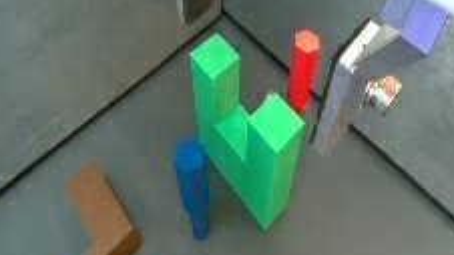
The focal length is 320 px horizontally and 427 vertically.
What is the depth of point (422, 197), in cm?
31.2
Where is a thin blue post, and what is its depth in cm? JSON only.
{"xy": [189, 153], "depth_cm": 21.5}
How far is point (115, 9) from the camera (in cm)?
35.5
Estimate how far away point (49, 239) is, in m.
0.288
